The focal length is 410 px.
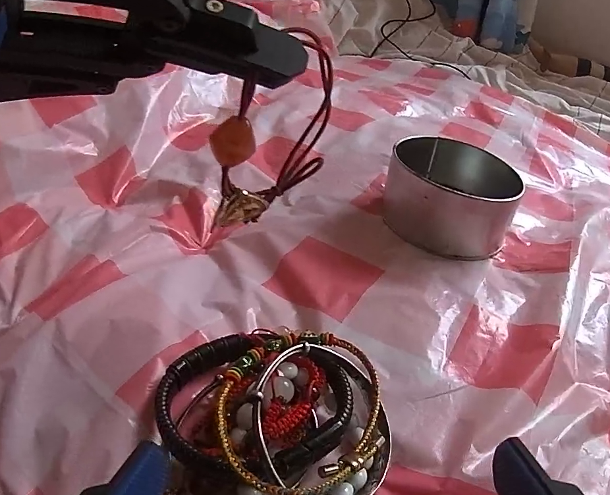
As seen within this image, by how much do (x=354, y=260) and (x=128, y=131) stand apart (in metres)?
0.250

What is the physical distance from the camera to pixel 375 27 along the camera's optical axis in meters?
0.776

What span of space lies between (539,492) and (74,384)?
0.591 ft

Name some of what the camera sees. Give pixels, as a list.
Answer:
- necklace (317, 126)
- black cable (409, 17)

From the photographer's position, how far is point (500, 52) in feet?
2.663

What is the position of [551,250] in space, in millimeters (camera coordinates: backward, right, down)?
(-264, 182, -6)

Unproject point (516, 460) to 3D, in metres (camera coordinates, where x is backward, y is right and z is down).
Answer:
(-0.082, 0.054, 0.052)

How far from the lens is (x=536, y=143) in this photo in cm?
46.9

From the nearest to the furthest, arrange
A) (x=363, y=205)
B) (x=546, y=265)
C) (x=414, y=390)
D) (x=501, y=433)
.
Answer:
(x=501, y=433) < (x=414, y=390) < (x=546, y=265) < (x=363, y=205)

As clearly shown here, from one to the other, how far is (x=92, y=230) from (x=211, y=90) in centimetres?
25.0

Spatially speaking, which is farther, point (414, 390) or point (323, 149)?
point (323, 149)

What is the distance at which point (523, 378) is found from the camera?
0.173m

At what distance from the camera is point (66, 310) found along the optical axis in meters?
0.182

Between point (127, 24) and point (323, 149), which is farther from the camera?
point (323, 149)

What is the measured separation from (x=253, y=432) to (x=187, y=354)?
54 mm

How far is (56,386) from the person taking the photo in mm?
151

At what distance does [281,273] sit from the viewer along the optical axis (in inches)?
9.58

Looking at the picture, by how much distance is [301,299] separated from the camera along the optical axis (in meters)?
0.226
